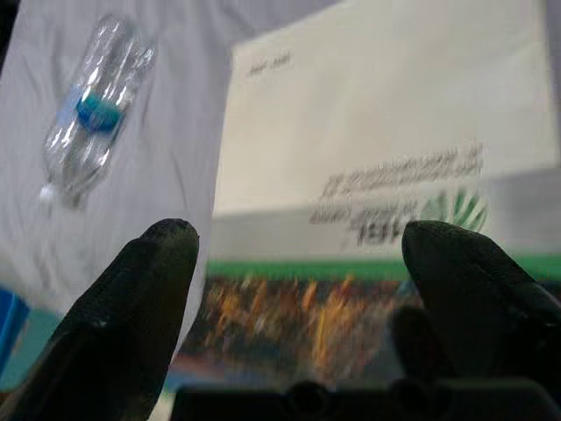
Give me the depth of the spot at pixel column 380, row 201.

6.5 inches

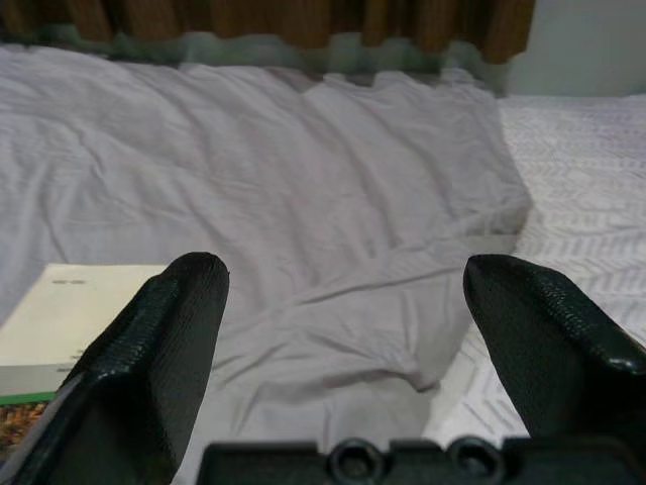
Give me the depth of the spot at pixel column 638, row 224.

23.1 inches

